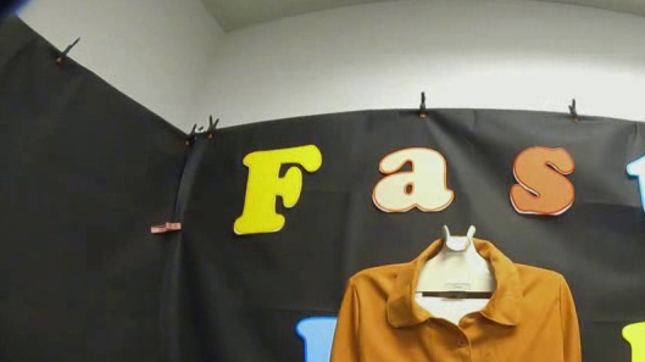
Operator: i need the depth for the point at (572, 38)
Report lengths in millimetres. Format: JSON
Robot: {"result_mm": 1546}
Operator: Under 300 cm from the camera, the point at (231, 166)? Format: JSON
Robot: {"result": true}
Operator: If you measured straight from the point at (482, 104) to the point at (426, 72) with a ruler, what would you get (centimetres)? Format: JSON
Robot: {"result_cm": 30.9}
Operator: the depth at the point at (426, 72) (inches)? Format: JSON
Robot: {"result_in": 61.3}
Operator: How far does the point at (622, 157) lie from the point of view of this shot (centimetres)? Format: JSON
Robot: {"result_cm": 103.1}
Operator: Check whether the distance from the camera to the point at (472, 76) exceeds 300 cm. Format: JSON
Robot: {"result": false}
